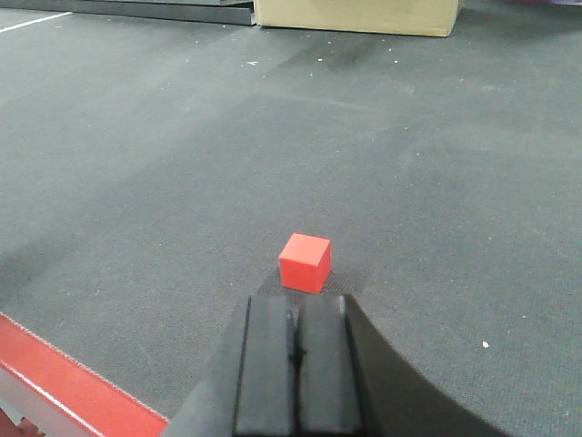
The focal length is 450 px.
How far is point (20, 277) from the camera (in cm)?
43.4
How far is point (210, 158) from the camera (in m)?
0.596
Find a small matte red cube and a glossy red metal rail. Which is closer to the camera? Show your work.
Small matte red cube: pixel (306, 255), depth ~ 37.9 cm
Glossy red metal rail: pixel (59, 393), depth ~ 32.1 cm
Compare the depths: 32.1 < 37.9
Closer: glossy red metal rail
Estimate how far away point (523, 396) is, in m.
0.302
